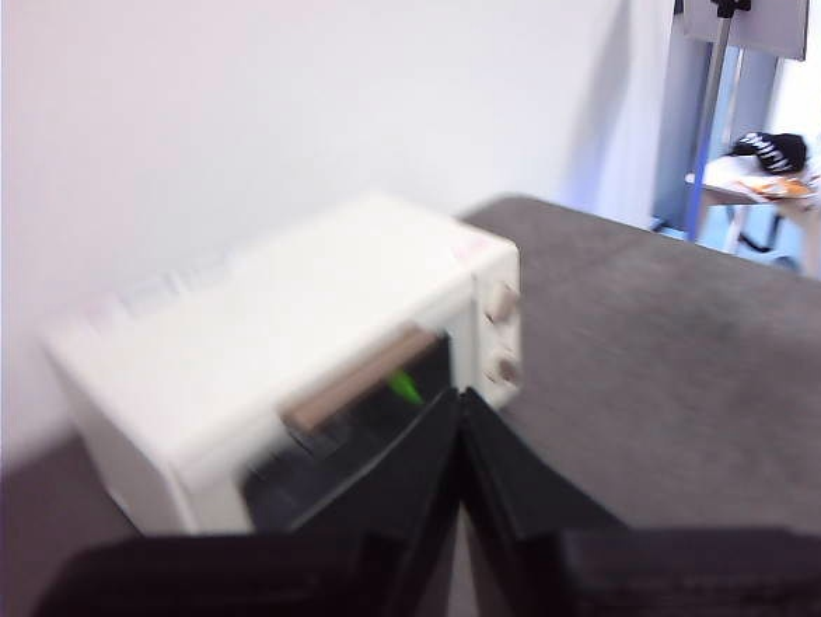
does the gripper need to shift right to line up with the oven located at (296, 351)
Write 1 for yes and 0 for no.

0

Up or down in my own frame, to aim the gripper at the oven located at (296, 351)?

down

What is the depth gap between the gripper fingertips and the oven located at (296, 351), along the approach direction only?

approx. 0.329 meters

